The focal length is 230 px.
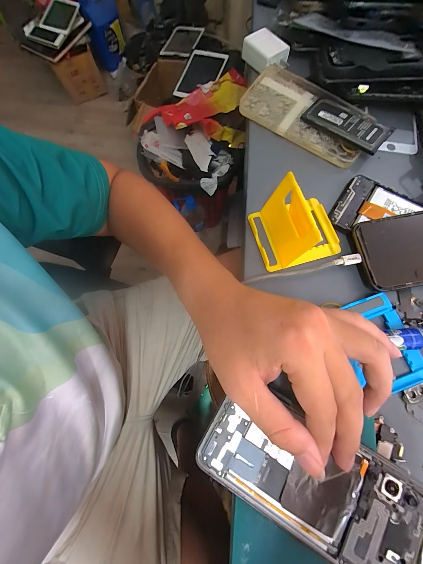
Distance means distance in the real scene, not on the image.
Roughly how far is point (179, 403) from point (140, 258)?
632 mm

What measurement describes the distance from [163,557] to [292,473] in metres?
0.354

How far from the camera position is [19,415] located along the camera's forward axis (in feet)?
0.762

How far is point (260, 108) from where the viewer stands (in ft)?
0.963

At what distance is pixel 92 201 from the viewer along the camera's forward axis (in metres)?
0.273

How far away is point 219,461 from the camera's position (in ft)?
0.573

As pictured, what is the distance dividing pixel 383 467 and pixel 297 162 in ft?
1.009

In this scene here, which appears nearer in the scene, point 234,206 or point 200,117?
point 200,117

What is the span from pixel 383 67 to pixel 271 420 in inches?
15.32

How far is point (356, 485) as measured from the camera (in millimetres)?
168

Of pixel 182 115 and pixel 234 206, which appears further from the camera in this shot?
pixel 234 206

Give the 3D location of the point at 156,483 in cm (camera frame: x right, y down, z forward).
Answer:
(-9.4, 34.2, 39.2)

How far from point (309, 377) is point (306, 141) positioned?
274 millimetres

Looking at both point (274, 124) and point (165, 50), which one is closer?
point (274, 124)

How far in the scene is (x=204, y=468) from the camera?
0.174 metres

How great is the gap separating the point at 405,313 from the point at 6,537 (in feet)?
1.427

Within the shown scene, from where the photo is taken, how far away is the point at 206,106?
711 millimetres

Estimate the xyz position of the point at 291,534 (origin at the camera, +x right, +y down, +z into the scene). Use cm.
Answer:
(5.7, 17.9, 16.3)

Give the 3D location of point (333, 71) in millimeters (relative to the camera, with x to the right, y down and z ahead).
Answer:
(144, -247, 270)

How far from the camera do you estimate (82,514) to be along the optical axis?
354 millimetres

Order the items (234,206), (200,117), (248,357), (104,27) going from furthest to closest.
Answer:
(104,27) → (234,206) → (200,117) → (248,357)

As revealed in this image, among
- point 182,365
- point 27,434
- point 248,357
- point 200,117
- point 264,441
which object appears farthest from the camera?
point 200,117

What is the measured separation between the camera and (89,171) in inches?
10.72
